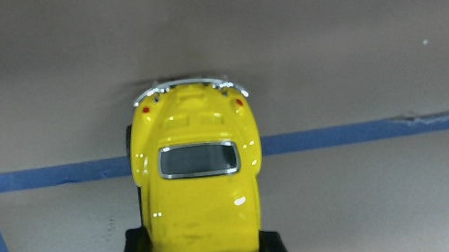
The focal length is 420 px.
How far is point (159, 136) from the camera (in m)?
0.142
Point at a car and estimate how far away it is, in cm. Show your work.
Pixel: (195, 146)
Endpoints: (140, 202), (258, 199)
Apparent size = √((258 - 140)² + (202 - 199)²) = 118 px
Actual size ≈ 4.0 cm
Distance from the camera = focal length × actual size / apparent size = 420 × 4.0 / 118 = 14.2 cm
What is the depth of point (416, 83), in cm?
17.2
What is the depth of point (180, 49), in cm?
16.1
